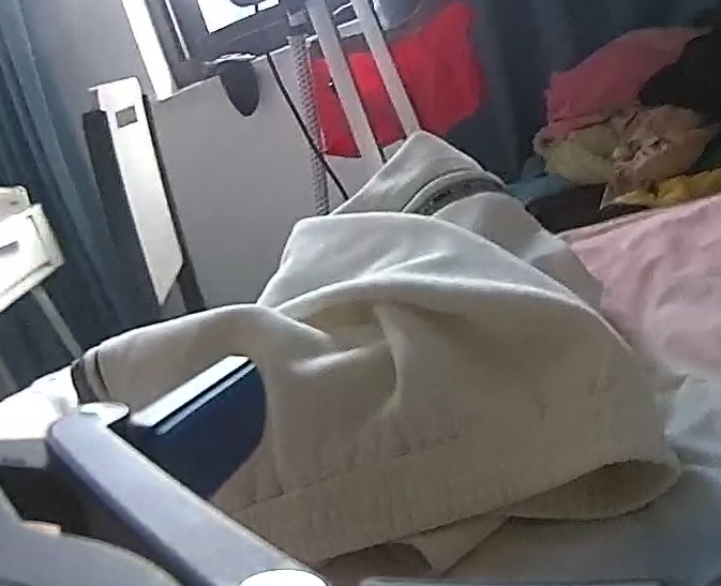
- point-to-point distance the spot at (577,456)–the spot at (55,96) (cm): 198
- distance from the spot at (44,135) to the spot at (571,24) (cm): 135
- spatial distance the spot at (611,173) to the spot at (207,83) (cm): 107
